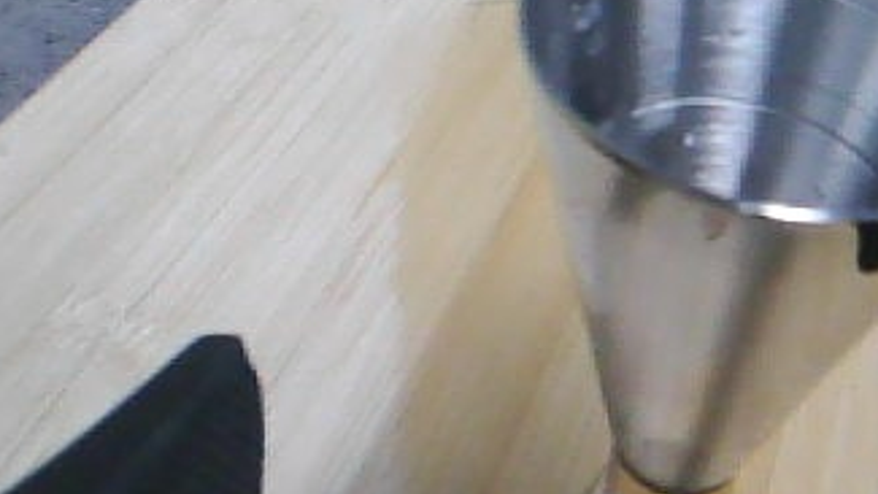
Would a move to the left bring the gripper in line with the jigger at (782, 90)? (Y/N)
N

How much does the wrist need to advance for the fingertips to be even with the jigger at (782, 90)? Reply in plain English.
The jigger at (782, 90) is 33 mm ahead.

Using the camera on my hand, how far up or down is the jigger at (782, 90) from where I point? Reply in plain English.
Looks like 19 mm up.

